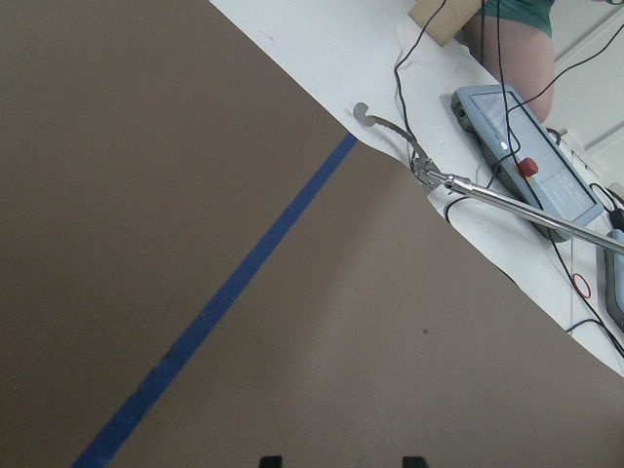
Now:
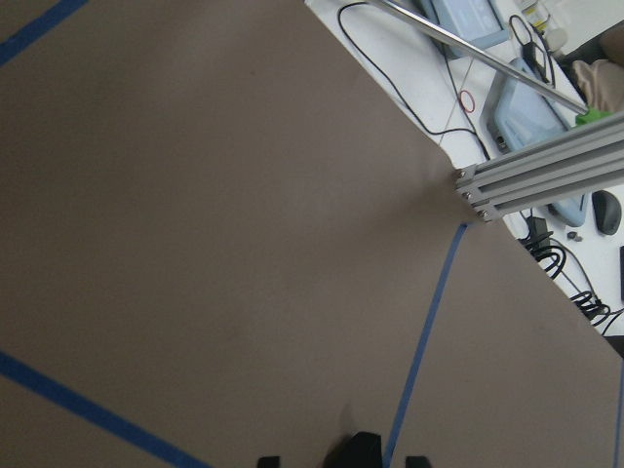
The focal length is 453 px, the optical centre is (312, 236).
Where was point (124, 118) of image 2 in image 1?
[301, 448]
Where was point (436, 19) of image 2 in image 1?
[538, 204]
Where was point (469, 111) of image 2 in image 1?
[587, 297]
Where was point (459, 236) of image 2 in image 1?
out of view
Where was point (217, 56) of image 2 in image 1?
[388, 319]
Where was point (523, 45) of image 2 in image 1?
[609, 212]
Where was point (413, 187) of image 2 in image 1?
[618, 446]
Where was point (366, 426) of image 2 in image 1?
out of view
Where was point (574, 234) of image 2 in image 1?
out of view
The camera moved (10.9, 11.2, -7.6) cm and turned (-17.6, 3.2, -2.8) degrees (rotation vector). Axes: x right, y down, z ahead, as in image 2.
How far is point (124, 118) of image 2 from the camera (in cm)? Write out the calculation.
Same point in image 1: (301, 448)
Lens distortion: small
With the camera's turn undone = (301, 448) rotated by (17.6, -3.2, 2.8) degrees = (271, 295)
Parallax in y = 295 - 118 = 177 px
Pixels from centre = 295 - 236 = 59 px
Depth = (focal length · move down - pixels from centre · move ahead) / parallax = (453 · 11.2 - 59 · (-7.6)) / 177 = (5073.6 - (-448.4)) / 177 = 5522 / 177 = 31.2 cm
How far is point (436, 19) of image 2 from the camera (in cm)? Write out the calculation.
Same point in image 1: (538, 204)
Lens distortion: small
With the camera's turn undone = (538, 204) rotated by (17.6, -3.2, 2.8) degrees = (526, 71)
Parallax in x = 526 - 436 = 90 px
Pixels from centre = 526 - 312 = 214 px
Depth = (focal length · move right - pixels from centre · move ahead) / parallax = (453 · 10.9 - 214 · (-7.6)) / 90 = (4937.7 - (-1626.4)) / 90 = 6564.1 / 90 = 72.9 cm
